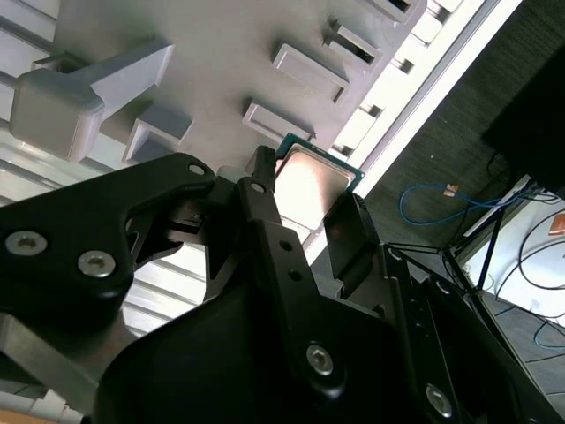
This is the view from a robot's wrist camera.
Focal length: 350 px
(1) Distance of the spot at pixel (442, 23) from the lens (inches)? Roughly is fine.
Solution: 10 in
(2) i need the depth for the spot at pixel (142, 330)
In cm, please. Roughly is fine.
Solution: 43 cm
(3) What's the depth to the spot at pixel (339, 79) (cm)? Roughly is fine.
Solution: 25 cm
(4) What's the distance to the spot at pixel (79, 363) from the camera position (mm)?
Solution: 59 mm
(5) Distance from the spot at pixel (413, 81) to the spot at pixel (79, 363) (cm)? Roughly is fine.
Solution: 28 cm
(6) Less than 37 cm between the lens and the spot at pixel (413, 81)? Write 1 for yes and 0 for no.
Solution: 1
